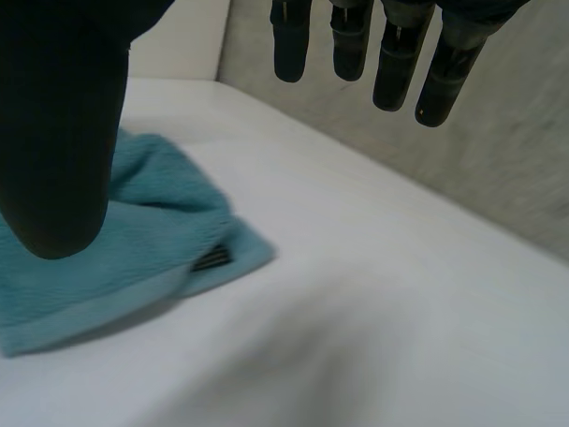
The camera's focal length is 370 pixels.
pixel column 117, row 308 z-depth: 23.2 centimeters
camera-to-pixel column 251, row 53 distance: 86.1 centimeters
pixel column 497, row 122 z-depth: 57.4 centimeters
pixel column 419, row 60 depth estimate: 62.6 centimeters
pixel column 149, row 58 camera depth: 77.5 centimeters
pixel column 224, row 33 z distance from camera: 88.0 centimeters
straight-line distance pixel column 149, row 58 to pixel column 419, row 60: 54.5 centimeters
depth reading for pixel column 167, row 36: 78.0 centimeters
